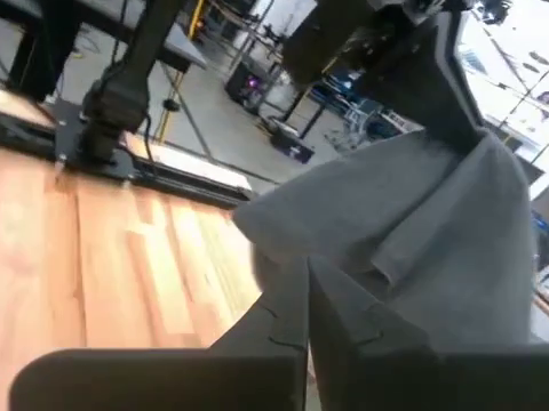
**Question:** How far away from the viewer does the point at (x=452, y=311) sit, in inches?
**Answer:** 7.6

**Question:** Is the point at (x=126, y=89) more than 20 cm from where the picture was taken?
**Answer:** Yep

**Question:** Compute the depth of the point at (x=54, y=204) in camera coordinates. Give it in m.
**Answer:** 0.507

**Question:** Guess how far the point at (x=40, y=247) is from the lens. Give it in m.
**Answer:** 0.440

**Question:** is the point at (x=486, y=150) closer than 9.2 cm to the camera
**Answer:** Nope

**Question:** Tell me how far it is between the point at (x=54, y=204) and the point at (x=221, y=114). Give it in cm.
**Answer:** 391.7

